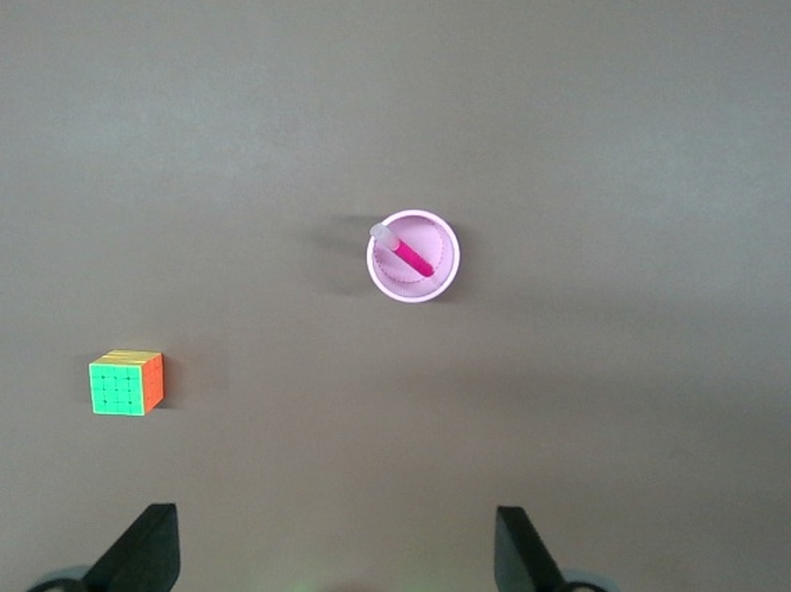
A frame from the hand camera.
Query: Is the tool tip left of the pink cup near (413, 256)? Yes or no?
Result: yes
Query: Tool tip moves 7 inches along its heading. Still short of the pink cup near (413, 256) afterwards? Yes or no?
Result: yes
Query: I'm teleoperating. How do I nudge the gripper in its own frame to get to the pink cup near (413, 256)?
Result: right by 2.1 inches, up by 4.4 inches and forward by 16.2 inches
